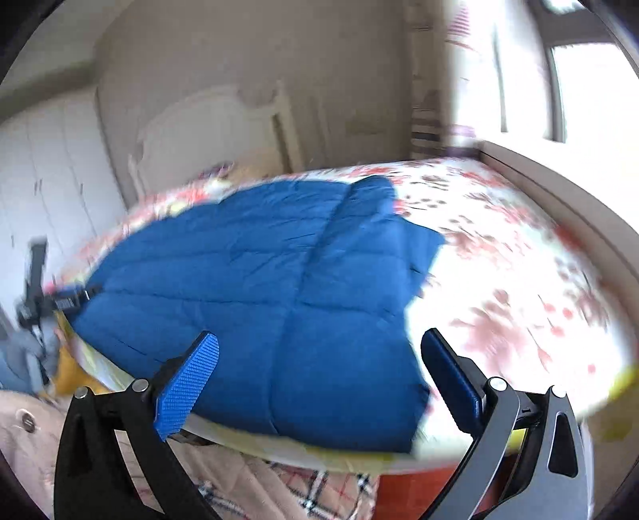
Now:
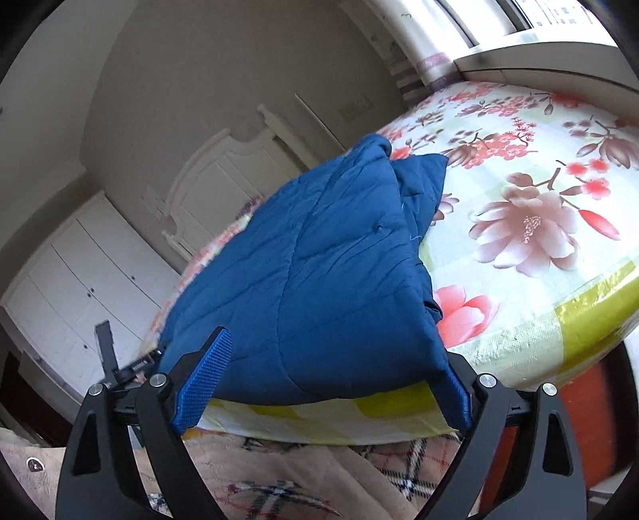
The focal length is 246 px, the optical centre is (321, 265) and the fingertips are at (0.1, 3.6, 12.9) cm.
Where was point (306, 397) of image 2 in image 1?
[271, 432]
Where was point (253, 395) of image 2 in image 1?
[219, 414]
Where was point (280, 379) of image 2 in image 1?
[259, 418]
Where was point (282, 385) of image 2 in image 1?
[257, 422]
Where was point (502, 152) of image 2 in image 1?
[494, 259]
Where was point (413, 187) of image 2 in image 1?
[416, 264]
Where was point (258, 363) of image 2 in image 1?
[239, 396]
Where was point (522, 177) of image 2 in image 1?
[504, 295]
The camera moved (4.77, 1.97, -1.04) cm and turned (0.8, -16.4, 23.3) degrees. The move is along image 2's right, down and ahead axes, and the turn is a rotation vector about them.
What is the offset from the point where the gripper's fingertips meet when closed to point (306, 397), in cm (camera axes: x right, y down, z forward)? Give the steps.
Same point in image 1: (271, 432)
Lens distortion: large, but it has little effect on this depth
With the camera's turn undone = (271, 432) rotated by (-0.8, 16.4, -23.3) degrees = (413, 433)
Parallax in x = 413 − 306 = 107 px
Pixels from centre = 413 − 321 = 92 px
Depth = (focal length × move right − pixels from centre × move ahead) / parallax = (246 × 4.77 − 92 × (-1.04)) / 107 = (1173.42 − (-95.68)) / 107 = 1269.1 / 107 = 11.9 cm
Right of the camera ≈ -0.8 cm
Down from the camera ≈ 7.1 cm
From the fingertips = (right, down, depth) − fingertips = (-0.8, 7.1, 11.9) − (0.1, 3.6, 12.9) = (-0.9, 3.5, -1.0) cm
Between the fingers? no
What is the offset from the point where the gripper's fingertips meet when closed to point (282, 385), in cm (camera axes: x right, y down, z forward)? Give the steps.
Same point in image 1: (257, 422)
Lens distortion: large, but it has little effect on this depth
With the camera's turn undone = (257, 422) rotated by (-0.8, 16.4, -23.3) degrees = (395, 426)
Parallax in x = 395 − 282 = 113 px
Pixels from centre = 395 − 321 = 74 px
Depth = (focal length × move right − pixels from centre × move ahead) / parallax = (246 × 4.77 − 74 × (-1.04)) / 113 = (1173.42 − (-76.96)) / 113 = 1250.38 / 113 = 11.1 cm
Right of the camera ≈ -2.0 cm
Down from the camera ≈ 5.9 cm
From the fingertips = (right, down, depth) − fingertips = (-2.0, 5.9, 11.1) − (0.1, 3.6, 12.9) = (-2.1, 2.3, -1.8) cm
Between the fingers? maybe
